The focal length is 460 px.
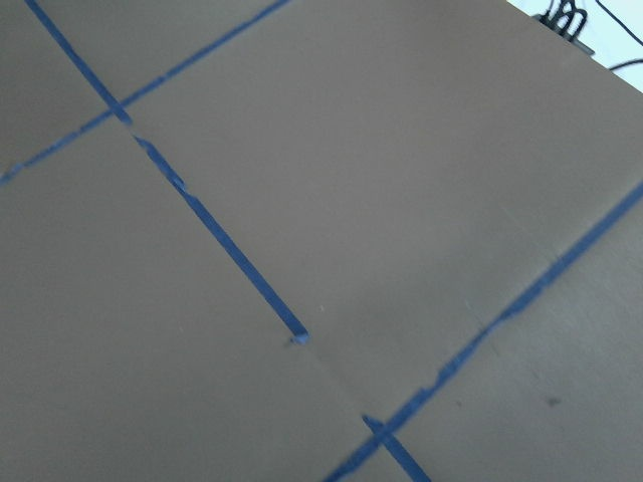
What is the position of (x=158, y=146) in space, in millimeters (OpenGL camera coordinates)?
(-160, 91, -452)

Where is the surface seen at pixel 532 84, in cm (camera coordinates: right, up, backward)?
(20.9, 15.4, -46.3)

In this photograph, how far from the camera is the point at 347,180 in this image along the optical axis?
0.43 meters

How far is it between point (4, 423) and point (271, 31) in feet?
1.45

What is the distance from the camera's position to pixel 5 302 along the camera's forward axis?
1.289 feet

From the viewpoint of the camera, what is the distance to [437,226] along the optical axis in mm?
405

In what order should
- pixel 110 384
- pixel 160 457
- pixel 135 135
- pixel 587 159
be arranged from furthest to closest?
1. pixel 135 135
2. pixel 587 159
3. pixel 110 384
4. pixel 160 457

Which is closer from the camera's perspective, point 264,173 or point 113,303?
point 113,303

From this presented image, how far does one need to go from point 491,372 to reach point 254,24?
426 millimetres

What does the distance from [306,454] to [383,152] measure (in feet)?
0.88

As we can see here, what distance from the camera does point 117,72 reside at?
1.619 ft

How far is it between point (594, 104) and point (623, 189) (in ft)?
0.31

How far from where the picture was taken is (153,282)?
39.5cm

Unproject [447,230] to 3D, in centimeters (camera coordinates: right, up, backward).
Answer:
(10.8, 0.8, -40.3)

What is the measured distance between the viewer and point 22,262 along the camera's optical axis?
1.337 ft

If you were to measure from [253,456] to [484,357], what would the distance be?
7.42 inches

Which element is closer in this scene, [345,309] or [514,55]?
[345,309]

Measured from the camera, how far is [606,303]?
1.221 ft

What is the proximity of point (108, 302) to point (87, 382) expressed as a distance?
6.4 cm

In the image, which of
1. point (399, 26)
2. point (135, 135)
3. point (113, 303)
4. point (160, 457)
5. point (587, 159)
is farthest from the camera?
point (399, 26)

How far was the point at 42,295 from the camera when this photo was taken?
39.4 cm

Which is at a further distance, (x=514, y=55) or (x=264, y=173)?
(x=514, y=55)

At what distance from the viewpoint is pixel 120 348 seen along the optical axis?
373 millimetres
